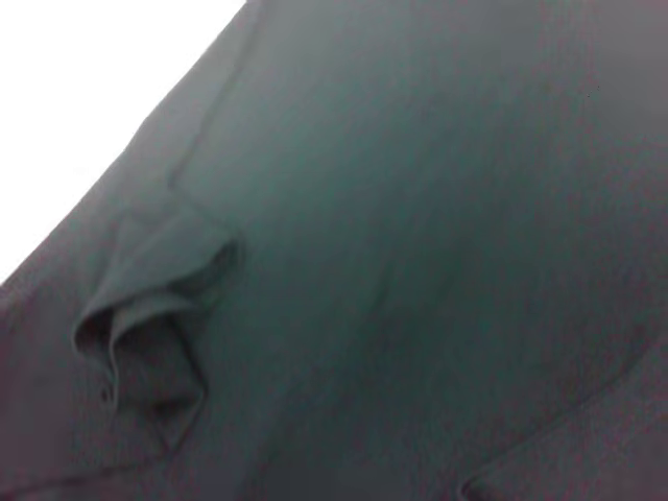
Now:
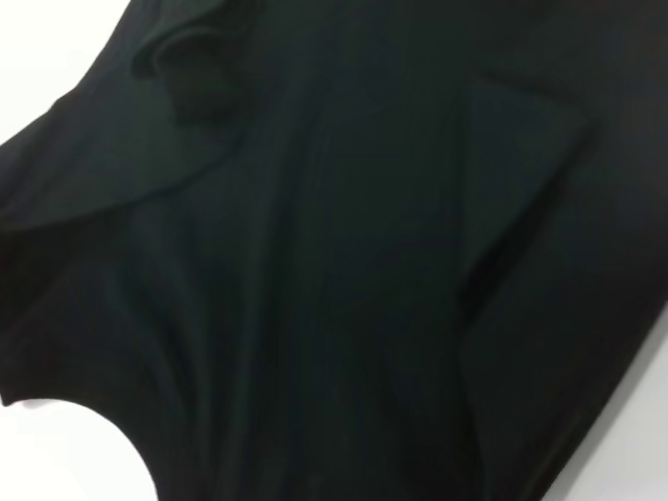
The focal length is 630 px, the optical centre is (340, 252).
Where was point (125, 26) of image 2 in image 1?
[71, 222]
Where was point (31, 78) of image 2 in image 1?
out of view
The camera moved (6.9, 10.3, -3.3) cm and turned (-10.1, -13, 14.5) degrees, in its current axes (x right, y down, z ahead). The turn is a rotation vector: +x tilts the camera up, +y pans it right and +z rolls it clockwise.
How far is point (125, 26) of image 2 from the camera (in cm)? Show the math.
Match in image 1: (71, 222)
Lens distortion: small
Without the rotation = (71, 222) rotated by (10.1, 13, -14.5) degrees = (211, 163)
Shift in y = 163 - 26 = 137 px
Pixels from centre = 163 - 252 = -89 px
Depth = (focal length × move down - pixels from centre × move ahead) / shift = (630 × 10.3 - (-89) × (-3.3)) / 137 = (6489 - 293.7) / 137 = 6195.3 / 137 = 45.2 cm
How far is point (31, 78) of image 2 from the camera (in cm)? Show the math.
Match in image 1: out of view, so can't triangulate
Depth by eye ≈ 51.8 cm
